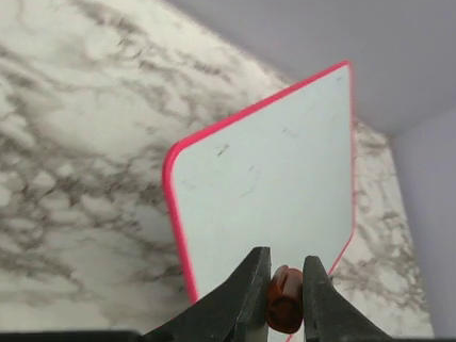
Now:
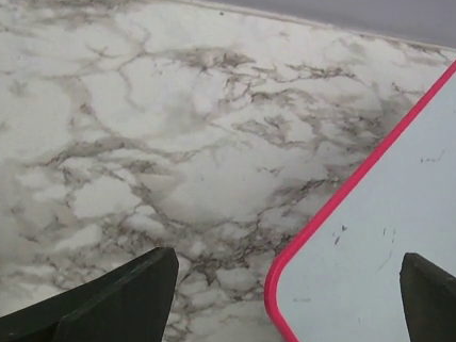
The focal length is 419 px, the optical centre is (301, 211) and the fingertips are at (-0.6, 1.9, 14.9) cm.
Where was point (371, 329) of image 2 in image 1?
[229, 241]
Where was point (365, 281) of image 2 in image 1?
[233, 199]
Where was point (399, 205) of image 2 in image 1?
[264, 154]
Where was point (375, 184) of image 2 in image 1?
[251, 129]
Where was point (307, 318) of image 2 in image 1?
[189, 201]
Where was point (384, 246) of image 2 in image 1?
[249, 179]
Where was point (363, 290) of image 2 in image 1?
[230, 205]
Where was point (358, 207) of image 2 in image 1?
[237, 138]
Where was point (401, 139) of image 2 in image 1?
[272, 106]
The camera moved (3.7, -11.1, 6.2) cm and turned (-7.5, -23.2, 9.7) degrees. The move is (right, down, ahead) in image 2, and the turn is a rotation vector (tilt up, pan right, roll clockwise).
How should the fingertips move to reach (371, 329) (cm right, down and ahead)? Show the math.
Match in image 1: (229, 241)
Lens distortion: small
Without the rotation = (229, 241) rotated by (7.5, 23.2, -9.7) degrees = (402, 183)
Parallax in y = 183 - 329 = -146 px
Pixels from centre = 183 - 211 = -28 px
Depth = (focal length × move down - pixels from centre × move ahead) / parallax = (419 × (-11.1) - (-28) × 6.2) / (-146) = (-4650.9 - (-173.6)) / (-146) = -4477.3 / (-146) = 30.7 cm
Right of the camera = (x - centre x) × depth / focal length = (371 - 301) × 30.7 / 419 = 5.1 cm
Down from the camera = (y - centre y) × depth / focal length = (329 - 211) × 30.7 / 419 = 8.6 cm
Offset = (right, down, depth) - fingertips = (5.1, 8.6, 30.7) - (-0.6, 1.9, 14.9) = (5.7, 6.7, 15.8) cm
Between the fingers? no
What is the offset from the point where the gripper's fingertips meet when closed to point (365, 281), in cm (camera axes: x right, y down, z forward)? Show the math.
Match in image 1: (233, 199)
Lens distortion: small
Without the rotation = (233, 199) rotated by (7.5, 23.2, -9.7) degrees = (399, 140)
Parallax in y = 140 - 281 = -141 px
Pixels from centre = 140 - 211 = -71 px
Depth = (focal length × move down - pixels from centre × move ahead) / parallax = (419 × (-11.1) - (-71) × 6.2) / (-141) = (-4650.9 - (-440.2)) / (-141) = -4210.7 / (-141) = 29.9 cm
Right of the camera = (x - centre x) × depth / focal length = (365 - 301) × 29.9 / 419 = 4.6 cm
Down from the camera = (y - centre y) × depth / focal length = (281 - 211) × 29.9 / 419 = 5.0 cm
Offset = (right, down, depth) - fingertips = (4.6, 5.0, 29.9) - (-0.6, 1.9, 14.9) = (5.2, 3.1, 15.0) cm
Between the fingers? no
